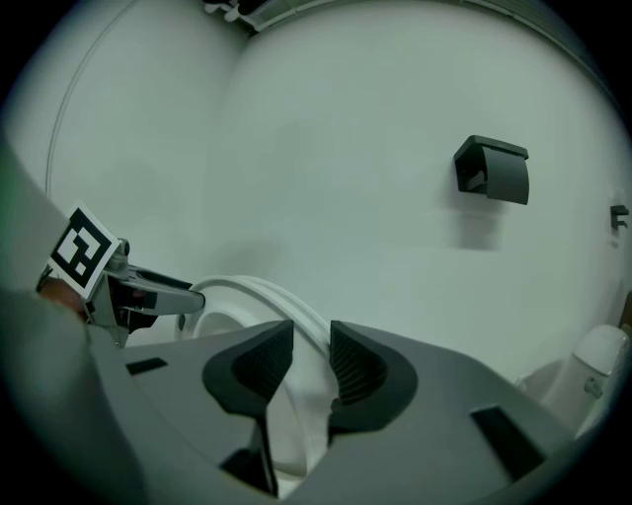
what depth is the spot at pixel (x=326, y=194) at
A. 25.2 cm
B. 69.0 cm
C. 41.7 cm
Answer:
C
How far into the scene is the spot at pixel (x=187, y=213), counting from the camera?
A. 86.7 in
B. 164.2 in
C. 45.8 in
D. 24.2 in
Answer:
D
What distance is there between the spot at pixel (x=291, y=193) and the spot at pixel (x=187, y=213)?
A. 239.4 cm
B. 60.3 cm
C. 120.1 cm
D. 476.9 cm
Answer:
B
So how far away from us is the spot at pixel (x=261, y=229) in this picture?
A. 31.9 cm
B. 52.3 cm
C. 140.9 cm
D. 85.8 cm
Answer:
B
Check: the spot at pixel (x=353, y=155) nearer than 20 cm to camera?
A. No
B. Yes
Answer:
A
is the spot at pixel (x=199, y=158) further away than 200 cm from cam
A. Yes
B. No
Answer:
B
